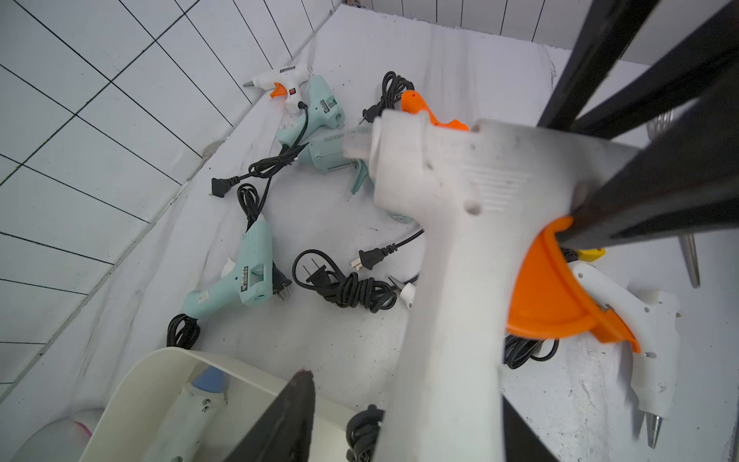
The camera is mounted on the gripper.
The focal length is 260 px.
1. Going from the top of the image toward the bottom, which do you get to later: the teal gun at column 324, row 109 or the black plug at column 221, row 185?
the black plug
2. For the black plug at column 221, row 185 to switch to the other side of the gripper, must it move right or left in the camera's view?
right
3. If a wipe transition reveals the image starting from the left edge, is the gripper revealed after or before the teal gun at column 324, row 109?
after
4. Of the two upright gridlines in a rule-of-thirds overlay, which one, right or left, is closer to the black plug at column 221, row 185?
left
